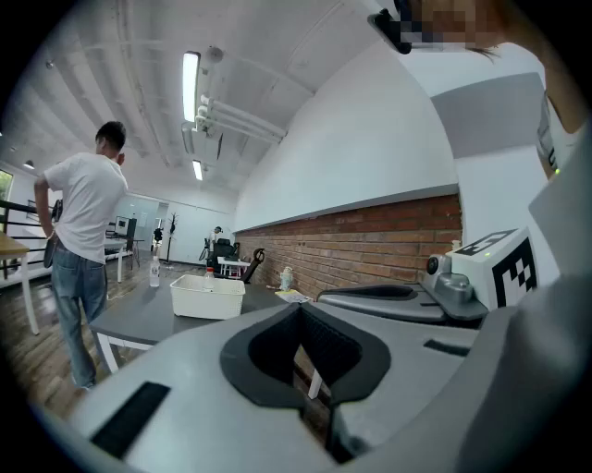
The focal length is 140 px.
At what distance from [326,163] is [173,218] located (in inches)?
209.94

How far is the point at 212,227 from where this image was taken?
467.2cm

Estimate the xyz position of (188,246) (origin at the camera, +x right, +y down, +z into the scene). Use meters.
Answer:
(-3.797, 0.394, 4.178)

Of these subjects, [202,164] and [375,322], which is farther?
[202,164]

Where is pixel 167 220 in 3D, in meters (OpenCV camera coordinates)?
(-4.429, -0.506, 3.795)

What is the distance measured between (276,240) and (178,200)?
469.5 cm

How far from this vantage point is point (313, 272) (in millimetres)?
1088

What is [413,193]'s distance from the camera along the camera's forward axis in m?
0.474

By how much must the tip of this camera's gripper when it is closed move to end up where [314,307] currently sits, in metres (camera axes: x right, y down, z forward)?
(0.006, 0.003, -0.009)

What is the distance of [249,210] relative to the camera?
2.872 m

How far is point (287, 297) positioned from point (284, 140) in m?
2.082

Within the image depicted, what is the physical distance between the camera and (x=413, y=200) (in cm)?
54.9

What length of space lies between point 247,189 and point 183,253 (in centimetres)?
324.1

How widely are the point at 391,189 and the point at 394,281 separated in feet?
1.404

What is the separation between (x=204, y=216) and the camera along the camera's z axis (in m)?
4.538

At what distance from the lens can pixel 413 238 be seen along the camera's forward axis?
53.7cm

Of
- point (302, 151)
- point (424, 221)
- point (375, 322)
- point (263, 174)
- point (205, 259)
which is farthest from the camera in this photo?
point (205, 259)

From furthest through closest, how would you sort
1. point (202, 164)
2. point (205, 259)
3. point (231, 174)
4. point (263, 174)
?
point (205, 259), point (231, 174), point (202, 164), point (263, 174)

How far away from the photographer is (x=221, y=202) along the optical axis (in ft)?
16.005

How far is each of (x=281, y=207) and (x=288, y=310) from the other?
1.429 m

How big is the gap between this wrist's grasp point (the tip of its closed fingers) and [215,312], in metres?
0.681

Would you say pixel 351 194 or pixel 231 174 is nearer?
pixel 351 194

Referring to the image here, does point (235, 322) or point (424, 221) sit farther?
point (424, 221)

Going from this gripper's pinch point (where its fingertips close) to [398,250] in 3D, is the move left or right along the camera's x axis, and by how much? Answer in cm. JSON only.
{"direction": "right", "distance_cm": 48.4}

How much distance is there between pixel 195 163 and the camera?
2.812m

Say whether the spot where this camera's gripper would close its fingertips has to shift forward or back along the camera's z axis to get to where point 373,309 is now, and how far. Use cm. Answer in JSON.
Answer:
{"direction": "back", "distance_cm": 2.1}

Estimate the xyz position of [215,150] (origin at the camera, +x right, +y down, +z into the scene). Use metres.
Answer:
(-1.581, -1.651, 2.240)
